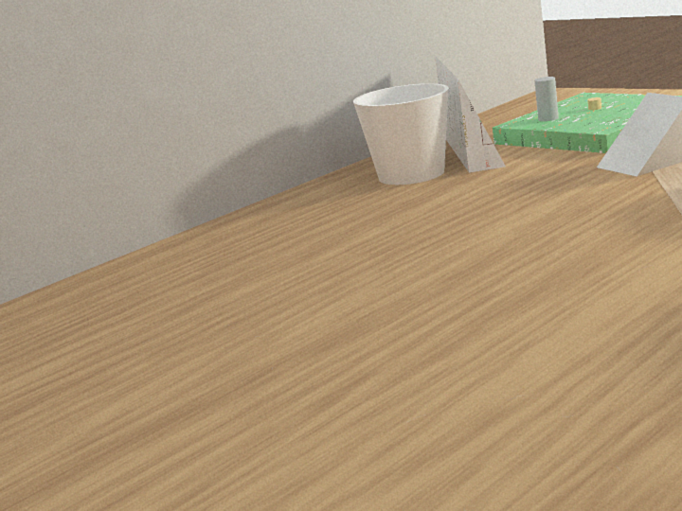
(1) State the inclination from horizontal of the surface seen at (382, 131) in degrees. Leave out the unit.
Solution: 80
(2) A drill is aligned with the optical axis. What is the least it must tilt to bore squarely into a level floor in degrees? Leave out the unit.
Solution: 72
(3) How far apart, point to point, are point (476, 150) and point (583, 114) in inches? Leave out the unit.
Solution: 5.8
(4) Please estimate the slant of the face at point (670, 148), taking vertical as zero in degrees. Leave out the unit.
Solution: 0
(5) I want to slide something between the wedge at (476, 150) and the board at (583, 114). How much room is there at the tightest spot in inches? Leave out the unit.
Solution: 0.3
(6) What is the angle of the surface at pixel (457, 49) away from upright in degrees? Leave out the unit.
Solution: 0
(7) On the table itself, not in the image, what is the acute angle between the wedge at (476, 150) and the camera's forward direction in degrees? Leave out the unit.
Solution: 0
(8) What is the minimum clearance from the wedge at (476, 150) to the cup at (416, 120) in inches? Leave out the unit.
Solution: 0.3
